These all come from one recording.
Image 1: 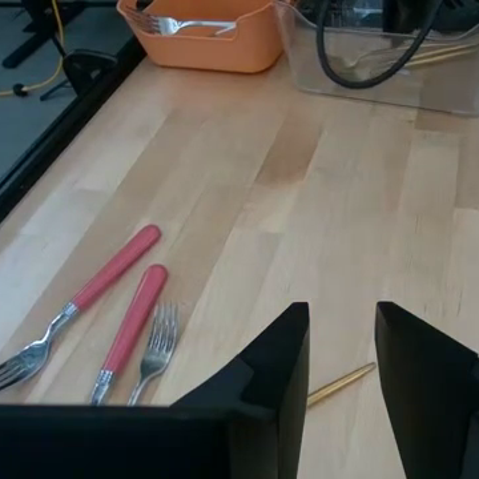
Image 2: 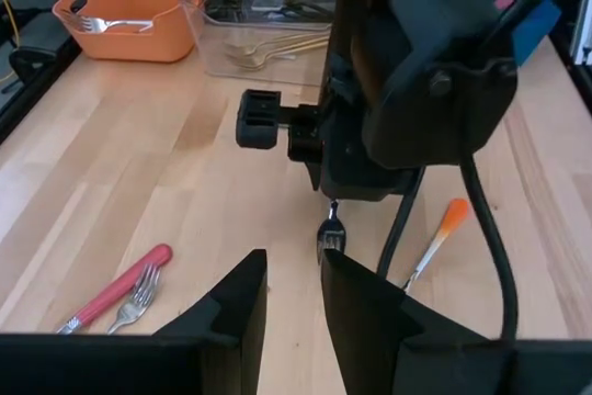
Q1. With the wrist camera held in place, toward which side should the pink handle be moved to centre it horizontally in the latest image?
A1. right

